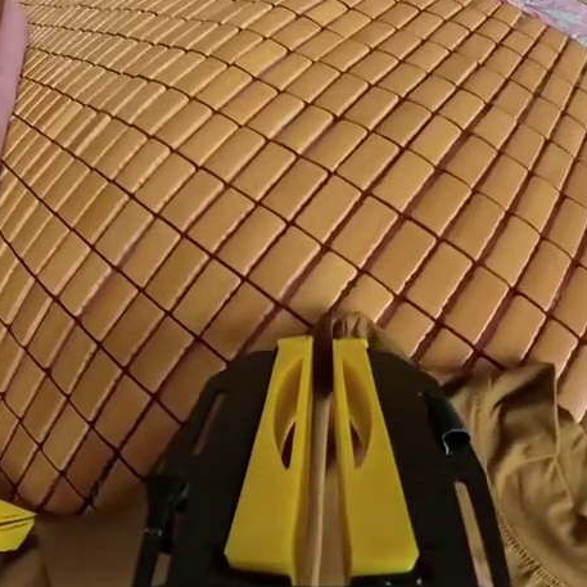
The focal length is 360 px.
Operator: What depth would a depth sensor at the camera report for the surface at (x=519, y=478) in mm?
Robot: 144 millimeters
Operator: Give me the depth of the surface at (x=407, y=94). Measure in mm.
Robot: 230 millimeters
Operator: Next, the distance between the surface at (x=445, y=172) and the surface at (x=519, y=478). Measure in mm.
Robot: 180 millimeters
